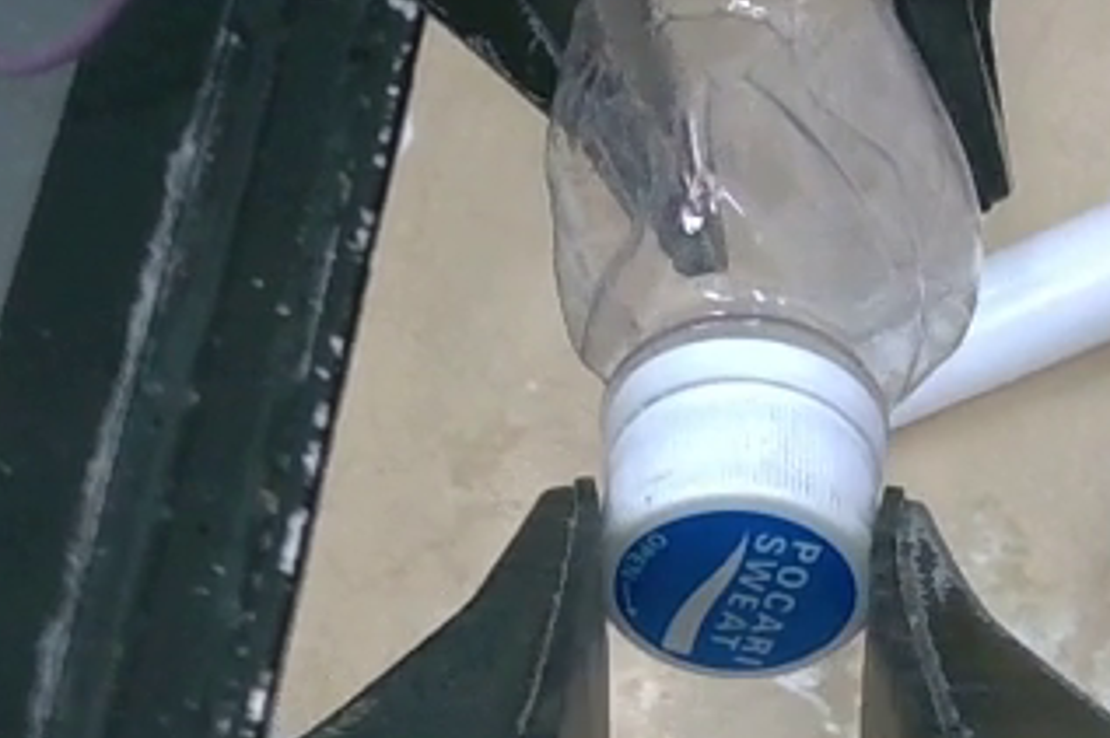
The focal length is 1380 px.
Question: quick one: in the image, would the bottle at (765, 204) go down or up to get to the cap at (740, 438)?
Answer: down

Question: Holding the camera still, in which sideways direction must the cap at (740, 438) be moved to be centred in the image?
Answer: left

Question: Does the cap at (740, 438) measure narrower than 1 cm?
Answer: no

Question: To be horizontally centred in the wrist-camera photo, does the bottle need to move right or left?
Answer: left

